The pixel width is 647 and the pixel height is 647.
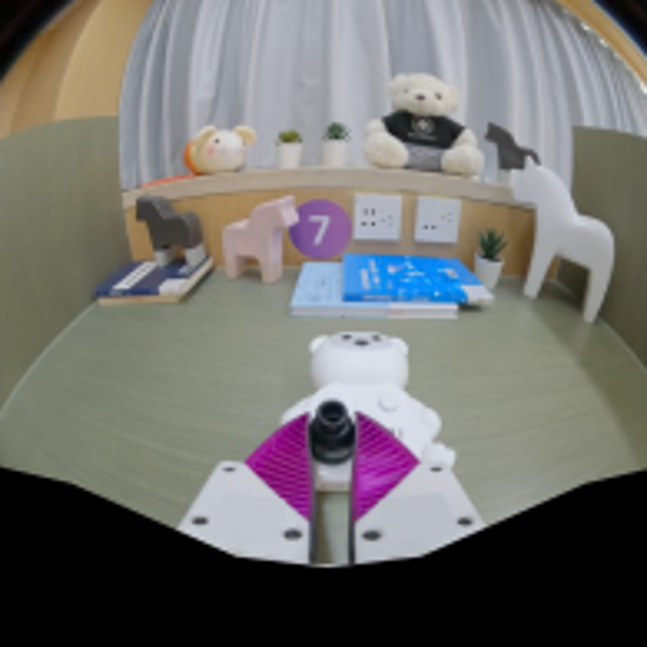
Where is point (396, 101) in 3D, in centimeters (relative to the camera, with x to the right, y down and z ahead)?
(15.4, -46.8, 46.6)

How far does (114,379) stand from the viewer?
0.287m

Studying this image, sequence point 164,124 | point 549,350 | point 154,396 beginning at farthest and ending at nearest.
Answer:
point 164,124 > point 549,350 > point 154,396

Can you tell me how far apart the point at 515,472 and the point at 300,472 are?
207 millimetres

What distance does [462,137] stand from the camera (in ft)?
1.488

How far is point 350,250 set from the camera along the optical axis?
0.542 meters

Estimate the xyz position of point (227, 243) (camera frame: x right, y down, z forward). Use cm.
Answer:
(-17.6, -14.3, 49.6)

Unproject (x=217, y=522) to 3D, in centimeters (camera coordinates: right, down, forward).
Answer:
(-3.2, 6.0, 6.7)

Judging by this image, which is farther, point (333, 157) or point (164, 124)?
point (164, 124)

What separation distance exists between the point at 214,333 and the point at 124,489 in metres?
0.250

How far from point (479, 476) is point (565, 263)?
1.936ft

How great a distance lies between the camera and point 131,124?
71.5 centimetres

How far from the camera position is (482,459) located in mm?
202

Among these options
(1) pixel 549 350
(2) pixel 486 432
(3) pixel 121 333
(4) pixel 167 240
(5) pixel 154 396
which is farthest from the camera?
(4) pixel 167 240

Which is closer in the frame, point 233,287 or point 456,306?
point 456,306

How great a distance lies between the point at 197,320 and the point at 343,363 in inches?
10.67

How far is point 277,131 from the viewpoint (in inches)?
33.51

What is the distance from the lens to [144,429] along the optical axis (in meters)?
0.232

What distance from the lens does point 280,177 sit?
0.481 meters

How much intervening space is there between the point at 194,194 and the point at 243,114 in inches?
17.65

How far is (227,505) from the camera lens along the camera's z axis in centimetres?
7.6

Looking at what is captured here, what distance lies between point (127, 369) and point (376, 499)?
0.347m

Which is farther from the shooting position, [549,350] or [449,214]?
[449,214]
